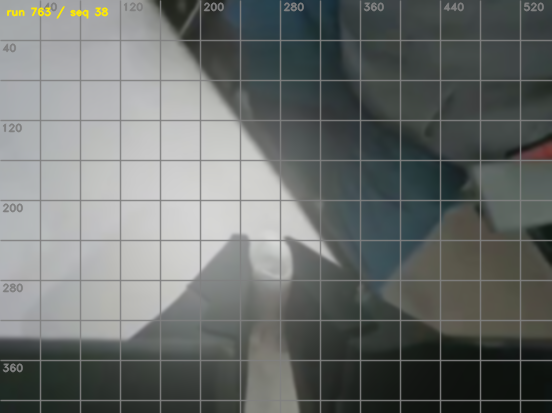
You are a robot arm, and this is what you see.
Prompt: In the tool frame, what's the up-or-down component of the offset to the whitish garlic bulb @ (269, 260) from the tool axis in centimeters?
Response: up: 1.0

